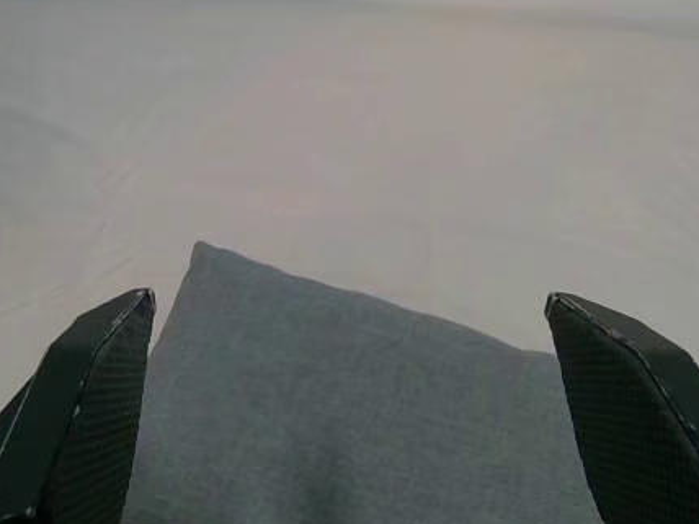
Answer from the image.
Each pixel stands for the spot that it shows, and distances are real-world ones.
Q: Between the spot at pixel <583, 320> and the spot at pixel <188, 165>, what's the distance?
A: 0.518 meters
Q: Which has more distance from the camera: the spot at pixel <583, 320> or the spot at pixel <407, 327>?
A: The spot at pixel <407, 327>
Q: What's the distance to the spot at pixel <84, 374> from the camera position?
A: 0.080 meters
Q: which of the spot at pixel <136, 309> and the spot at pixel <44, 209> does the camera see from farther away
A: The spot at pixel <44, 209>
